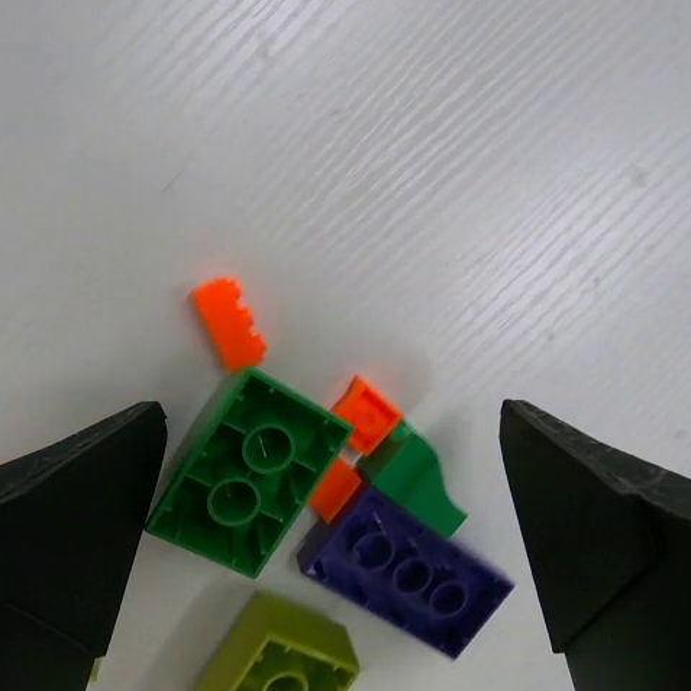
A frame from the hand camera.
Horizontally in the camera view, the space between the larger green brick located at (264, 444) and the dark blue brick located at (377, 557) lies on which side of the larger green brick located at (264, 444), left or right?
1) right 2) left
1
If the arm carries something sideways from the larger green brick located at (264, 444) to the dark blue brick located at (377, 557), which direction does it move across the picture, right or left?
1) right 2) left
1
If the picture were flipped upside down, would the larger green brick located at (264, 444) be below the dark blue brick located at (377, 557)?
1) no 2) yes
2
